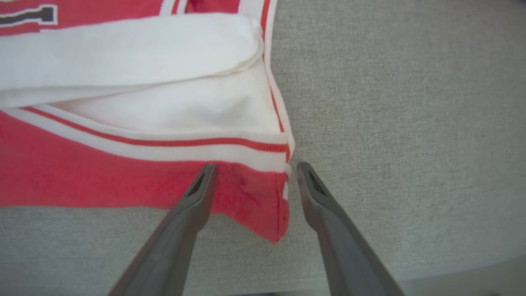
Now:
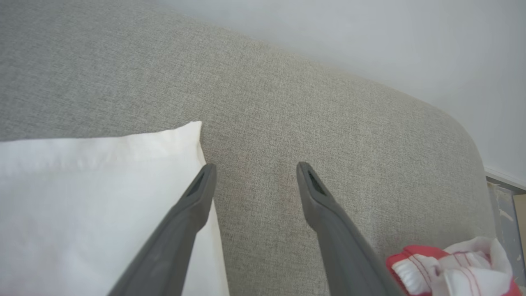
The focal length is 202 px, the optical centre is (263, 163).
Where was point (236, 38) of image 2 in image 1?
out of view
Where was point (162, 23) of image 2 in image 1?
out of view
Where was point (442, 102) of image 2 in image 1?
out of view
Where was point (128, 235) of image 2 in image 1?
out of view
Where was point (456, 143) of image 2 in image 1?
out of view
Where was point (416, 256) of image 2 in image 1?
out of view
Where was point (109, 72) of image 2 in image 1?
out of view
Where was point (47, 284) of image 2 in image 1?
out of view
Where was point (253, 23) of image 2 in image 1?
out of view
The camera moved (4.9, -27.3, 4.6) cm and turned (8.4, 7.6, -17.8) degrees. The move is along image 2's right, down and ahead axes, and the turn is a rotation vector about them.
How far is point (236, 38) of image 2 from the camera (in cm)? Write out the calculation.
Match in image 1: out of view, so can't triangulate
Depth by eye ≈ 19.9 cm
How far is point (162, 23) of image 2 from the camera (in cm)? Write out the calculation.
Match in image 1: out of view, so can't triangulate
Depth by eye ≈ 18.2 cm
